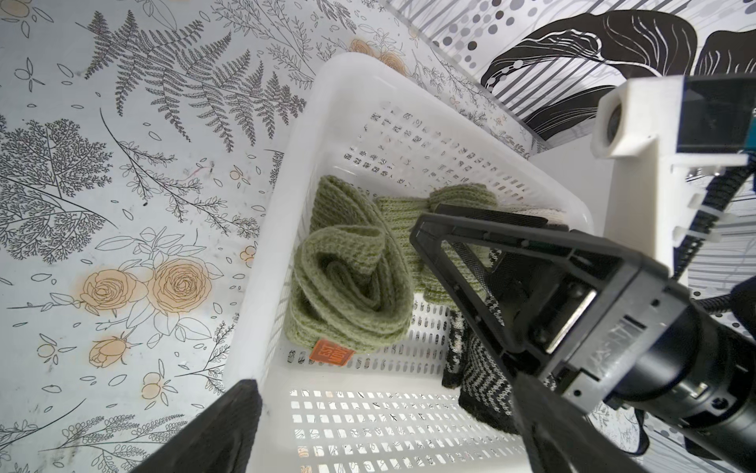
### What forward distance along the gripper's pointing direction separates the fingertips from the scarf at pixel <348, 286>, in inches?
3.4 in

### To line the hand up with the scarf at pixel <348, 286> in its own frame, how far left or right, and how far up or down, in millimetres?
left by 23 mm, down by 22 mm

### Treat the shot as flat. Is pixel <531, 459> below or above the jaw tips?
below

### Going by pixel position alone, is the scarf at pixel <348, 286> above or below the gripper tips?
above

